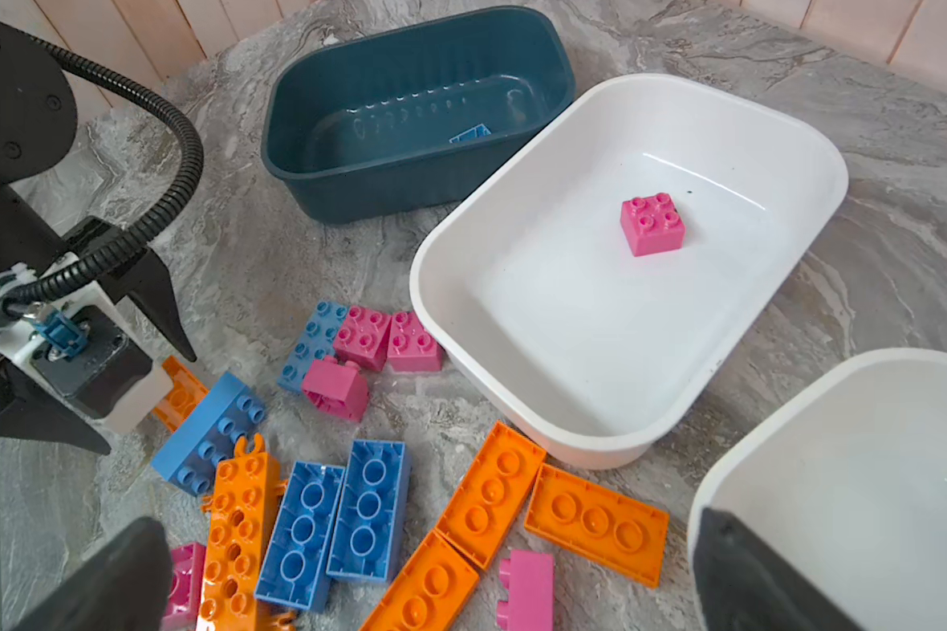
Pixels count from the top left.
Seen from the reverse side of a transparent slide of this photo, which side of the orange lego near (583, 516) is the blue lego near (369, 523) on: left or right?
Answer: Right.
If a detector's box for the blue lego near (369, 523) landed squarely on the orange lego near (583, 516), is the box displaced to the right or left of where it belongs?
Answer: Right.
